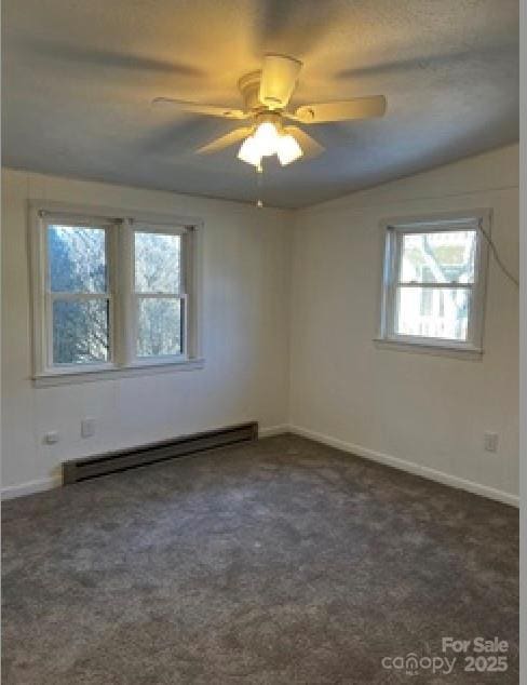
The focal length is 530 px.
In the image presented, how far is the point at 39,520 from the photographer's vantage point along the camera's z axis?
10.7 ft

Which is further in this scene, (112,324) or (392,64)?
(112,324)

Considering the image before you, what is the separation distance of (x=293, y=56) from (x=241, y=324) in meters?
2.89

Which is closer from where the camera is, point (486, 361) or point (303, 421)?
point (486, 361)

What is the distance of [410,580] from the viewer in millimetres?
2670

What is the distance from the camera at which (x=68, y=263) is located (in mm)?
3809

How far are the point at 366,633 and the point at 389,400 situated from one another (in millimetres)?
2297

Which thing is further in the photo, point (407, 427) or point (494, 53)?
point (407, 427)

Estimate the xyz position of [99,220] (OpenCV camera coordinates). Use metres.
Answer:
(-1.22, -0.90, 3.91)

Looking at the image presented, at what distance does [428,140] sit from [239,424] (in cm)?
286

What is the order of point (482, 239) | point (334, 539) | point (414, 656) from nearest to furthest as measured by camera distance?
point (414, 656), point (334, 539), point (482, 239)

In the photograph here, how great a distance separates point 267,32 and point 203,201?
99.6 inches

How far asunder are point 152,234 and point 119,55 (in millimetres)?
2195

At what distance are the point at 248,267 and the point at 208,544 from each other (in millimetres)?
2593

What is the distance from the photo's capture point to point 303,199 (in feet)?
15.2

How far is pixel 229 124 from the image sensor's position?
2889 millimetres

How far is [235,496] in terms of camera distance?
3.68 m

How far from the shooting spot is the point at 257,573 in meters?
2.71

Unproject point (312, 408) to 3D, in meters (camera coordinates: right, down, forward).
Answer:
(0.47, 0.64, 5.05)

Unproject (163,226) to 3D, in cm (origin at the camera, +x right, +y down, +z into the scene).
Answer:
(-81, -94, 424)

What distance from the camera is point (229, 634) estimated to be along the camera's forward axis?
2.24 metres

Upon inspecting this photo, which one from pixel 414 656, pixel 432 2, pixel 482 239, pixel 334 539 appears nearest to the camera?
pixel 432 2

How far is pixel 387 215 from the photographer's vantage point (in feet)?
14.0
